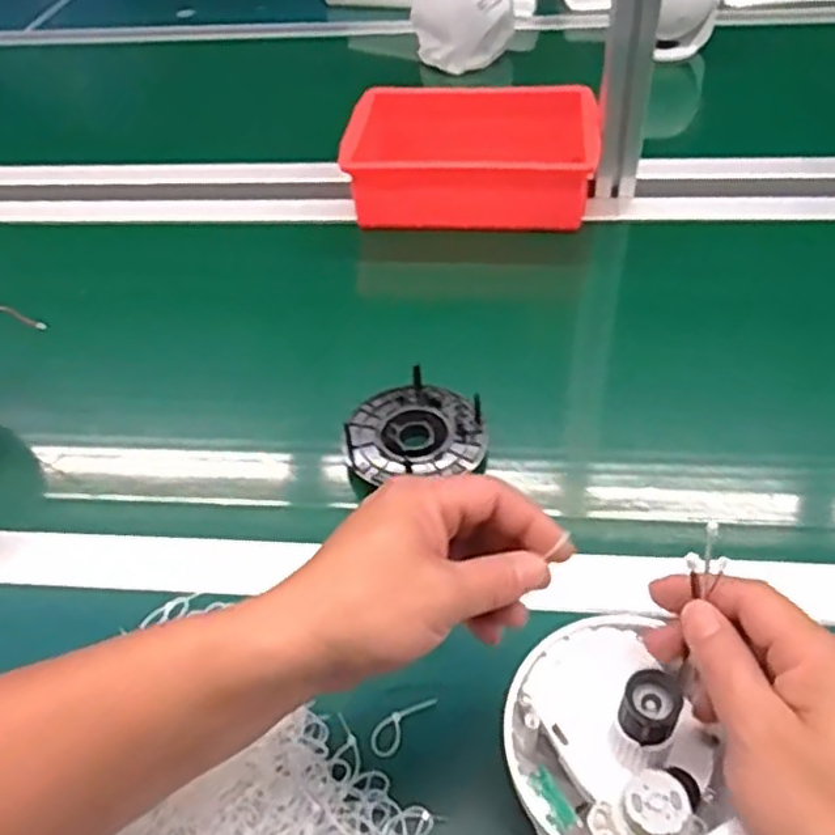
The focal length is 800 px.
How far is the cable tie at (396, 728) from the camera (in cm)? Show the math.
Endpoints: (431, 697), (380, 758)
Real size ≈ 4.4 cm
Apparent size = √((431 - 380)² + (758 - 697)²) = 80 px
Distance from the camera = focal length × real size / apparent size = 800 × 4.4 / 80 = 44.0 cm
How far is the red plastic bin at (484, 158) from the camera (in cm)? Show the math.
Endpoints: (338, 158), (600, 158)
Real size ≈ 26.8 cm
Apparent size = 600 - 338 = 262 px
Distance from the camera = focal length × real size / apparent size = 800 × 26.8 / 262 = 81.8 cm
